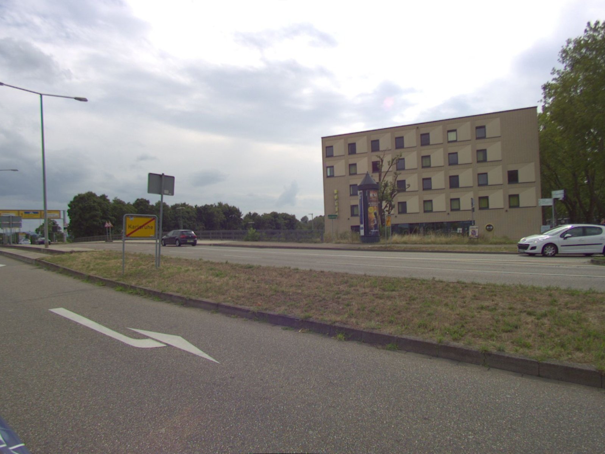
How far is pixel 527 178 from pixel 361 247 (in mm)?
29262

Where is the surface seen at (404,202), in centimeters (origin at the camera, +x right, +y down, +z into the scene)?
(1308, -302, 4922)

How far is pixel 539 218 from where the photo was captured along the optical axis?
43870 mm

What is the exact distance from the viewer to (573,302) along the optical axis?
5.54 meters

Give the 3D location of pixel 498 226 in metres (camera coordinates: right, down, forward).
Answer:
(22.94, -0.10, 45.36)

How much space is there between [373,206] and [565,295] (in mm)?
23296

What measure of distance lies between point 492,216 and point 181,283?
4447 centimetres

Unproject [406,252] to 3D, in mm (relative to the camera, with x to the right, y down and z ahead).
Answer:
(5809, 1413, 21371)

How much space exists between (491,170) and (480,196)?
10.5 feet

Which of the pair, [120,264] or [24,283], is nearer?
[24,283]

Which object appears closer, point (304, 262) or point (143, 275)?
point (143, 275)

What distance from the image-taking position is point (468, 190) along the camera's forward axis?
4647cm

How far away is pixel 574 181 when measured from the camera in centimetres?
5569

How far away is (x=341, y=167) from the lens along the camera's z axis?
2052 inches

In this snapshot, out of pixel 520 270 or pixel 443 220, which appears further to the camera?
pixel 443 220

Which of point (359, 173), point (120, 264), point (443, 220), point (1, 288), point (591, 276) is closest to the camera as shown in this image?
point (591, 276)

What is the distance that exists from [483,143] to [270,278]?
146 feet

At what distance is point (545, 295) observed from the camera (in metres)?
5.92

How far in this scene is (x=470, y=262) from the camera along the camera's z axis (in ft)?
46.3

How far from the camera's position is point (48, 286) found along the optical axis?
1022 centimetres

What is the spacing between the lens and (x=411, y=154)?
4883cm

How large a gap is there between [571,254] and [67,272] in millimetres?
20587

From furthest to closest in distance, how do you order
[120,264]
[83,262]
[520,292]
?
[83,262]
[120,264]
[520,292]
